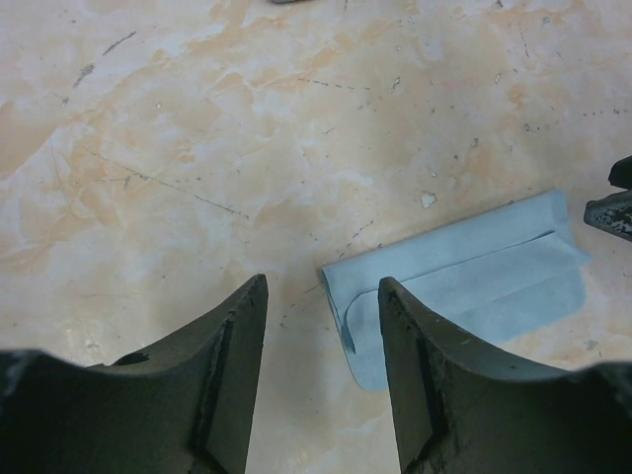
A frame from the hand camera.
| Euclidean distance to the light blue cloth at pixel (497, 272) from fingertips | 0.103 meters. |
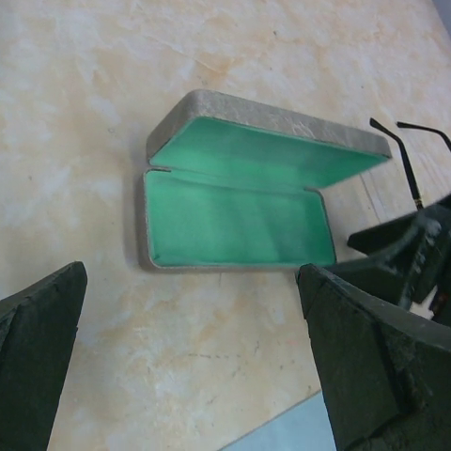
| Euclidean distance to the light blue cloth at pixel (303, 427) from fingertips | 0.173 meters. |
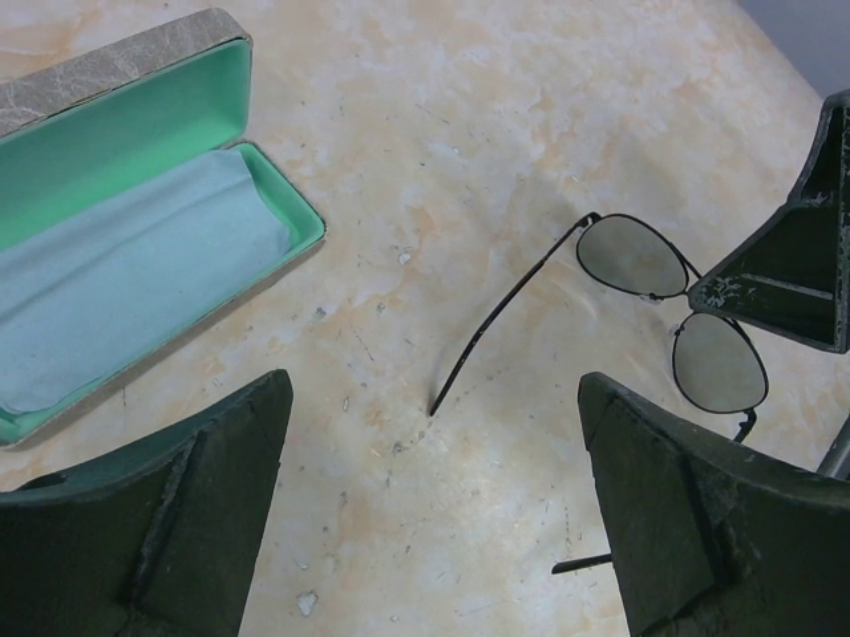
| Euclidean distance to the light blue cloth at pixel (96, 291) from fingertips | 0.164 meters. |
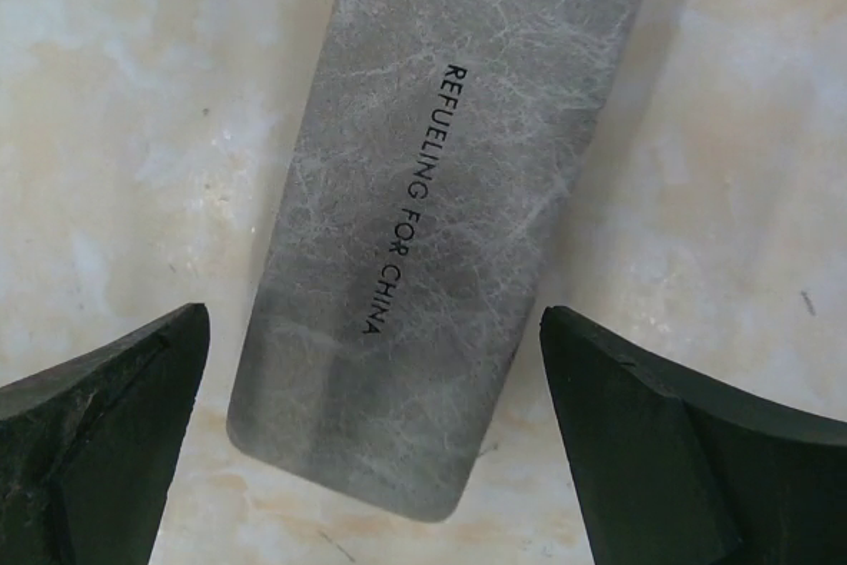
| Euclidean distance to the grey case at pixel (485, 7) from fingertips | 0.080 meters. |
